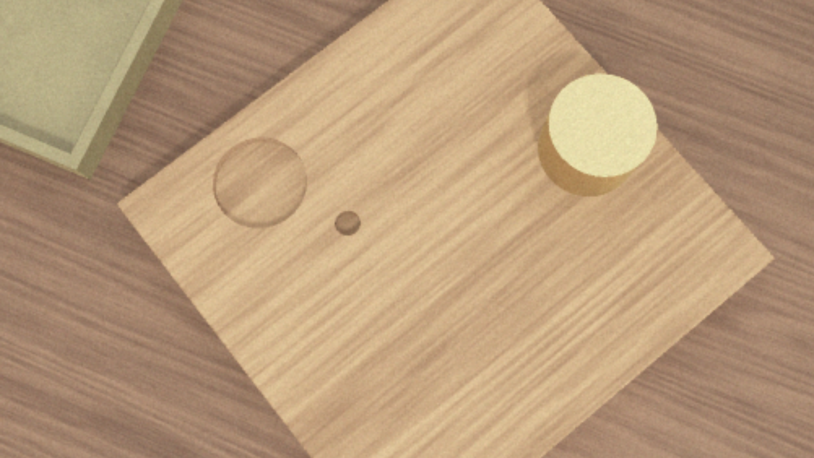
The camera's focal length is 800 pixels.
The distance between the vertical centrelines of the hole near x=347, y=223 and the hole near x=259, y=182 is 3.4 cm.
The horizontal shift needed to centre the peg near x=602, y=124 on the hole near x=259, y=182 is 11.5 cm.
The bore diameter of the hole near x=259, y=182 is 3.3 cm.
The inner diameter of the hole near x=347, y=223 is 0.9 cm.
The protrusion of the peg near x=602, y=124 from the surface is 2.4 cm.
